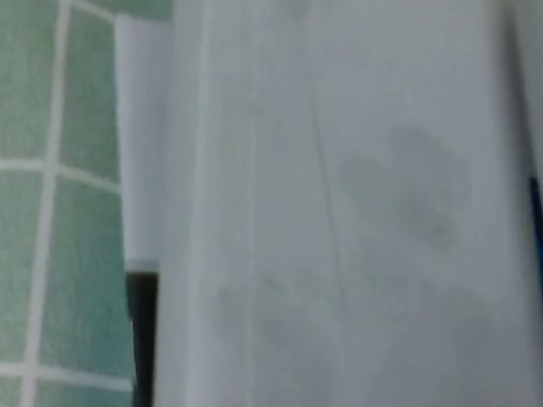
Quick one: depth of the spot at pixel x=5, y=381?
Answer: 201 millimetres
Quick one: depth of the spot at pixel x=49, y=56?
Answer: 237 millimetres
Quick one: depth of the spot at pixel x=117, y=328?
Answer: 216 millimetres
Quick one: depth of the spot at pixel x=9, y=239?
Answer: 214 millimetres
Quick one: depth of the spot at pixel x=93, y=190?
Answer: 228 millimetres
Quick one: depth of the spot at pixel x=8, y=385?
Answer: 200 millimetres
